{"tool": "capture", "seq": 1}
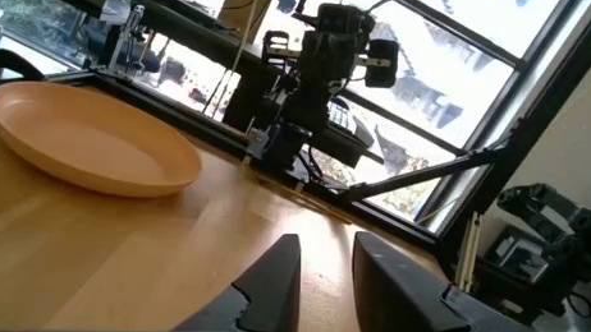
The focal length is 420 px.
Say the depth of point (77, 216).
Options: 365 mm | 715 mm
365 mm
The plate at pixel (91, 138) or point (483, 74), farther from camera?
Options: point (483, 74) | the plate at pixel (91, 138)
point (483, 74)
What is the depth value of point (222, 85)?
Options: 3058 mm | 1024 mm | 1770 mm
1024 mm
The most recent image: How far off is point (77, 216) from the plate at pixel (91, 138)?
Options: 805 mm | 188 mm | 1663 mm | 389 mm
188 mm
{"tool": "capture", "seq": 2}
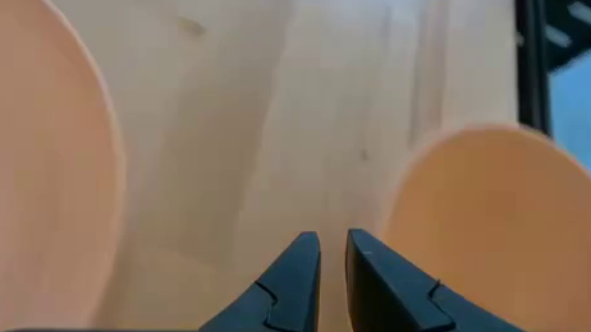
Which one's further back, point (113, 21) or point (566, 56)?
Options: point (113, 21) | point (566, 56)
point (566, 56)
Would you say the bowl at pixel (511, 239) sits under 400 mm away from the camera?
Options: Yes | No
Yes
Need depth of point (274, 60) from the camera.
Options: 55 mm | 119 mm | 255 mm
255 mm
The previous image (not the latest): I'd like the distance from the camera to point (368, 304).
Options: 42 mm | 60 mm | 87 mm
87 mm
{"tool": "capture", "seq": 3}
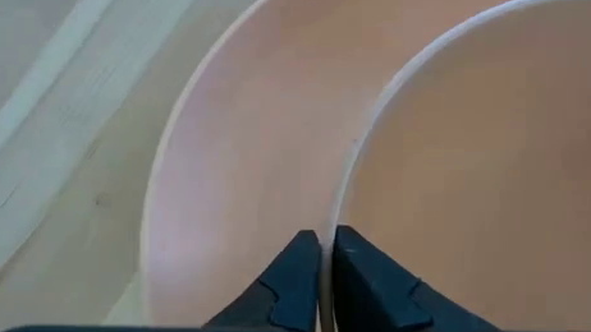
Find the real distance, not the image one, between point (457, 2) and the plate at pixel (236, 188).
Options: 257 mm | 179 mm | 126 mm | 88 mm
126 mm
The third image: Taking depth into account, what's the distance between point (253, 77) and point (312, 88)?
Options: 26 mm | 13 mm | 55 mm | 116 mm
26 mm
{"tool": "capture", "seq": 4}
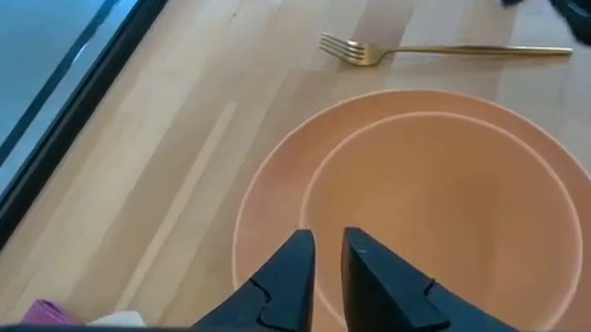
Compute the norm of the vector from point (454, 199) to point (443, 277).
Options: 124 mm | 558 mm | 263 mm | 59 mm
59 mm
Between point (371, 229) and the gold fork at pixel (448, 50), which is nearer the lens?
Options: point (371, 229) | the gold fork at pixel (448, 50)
point (371, 229)
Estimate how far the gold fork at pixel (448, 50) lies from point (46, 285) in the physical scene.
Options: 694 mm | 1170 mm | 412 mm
412 mm
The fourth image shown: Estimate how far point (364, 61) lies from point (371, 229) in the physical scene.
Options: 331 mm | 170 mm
170 mm
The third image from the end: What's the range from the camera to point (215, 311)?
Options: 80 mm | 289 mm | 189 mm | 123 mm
189 mm
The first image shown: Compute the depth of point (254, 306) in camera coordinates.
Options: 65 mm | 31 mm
65 mm
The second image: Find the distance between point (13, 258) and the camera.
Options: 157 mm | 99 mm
157 mm
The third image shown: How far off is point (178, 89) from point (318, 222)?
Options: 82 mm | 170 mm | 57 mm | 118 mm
82 mm
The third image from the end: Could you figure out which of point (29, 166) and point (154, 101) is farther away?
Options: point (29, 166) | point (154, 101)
point (154, 101)
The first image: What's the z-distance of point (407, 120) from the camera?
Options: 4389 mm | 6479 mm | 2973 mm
2973 mm
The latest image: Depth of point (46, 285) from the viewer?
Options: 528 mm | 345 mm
345 mm
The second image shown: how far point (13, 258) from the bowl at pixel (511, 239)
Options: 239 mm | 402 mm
239 mm
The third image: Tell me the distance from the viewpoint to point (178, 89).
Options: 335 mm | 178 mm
178 mm
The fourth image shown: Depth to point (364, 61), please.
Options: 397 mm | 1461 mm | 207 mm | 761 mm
397 mm
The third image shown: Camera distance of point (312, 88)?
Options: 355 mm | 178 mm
178 mm
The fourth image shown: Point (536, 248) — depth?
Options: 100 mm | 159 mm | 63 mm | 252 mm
252 mm
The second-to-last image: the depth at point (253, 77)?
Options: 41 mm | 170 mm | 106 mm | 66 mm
170 mm
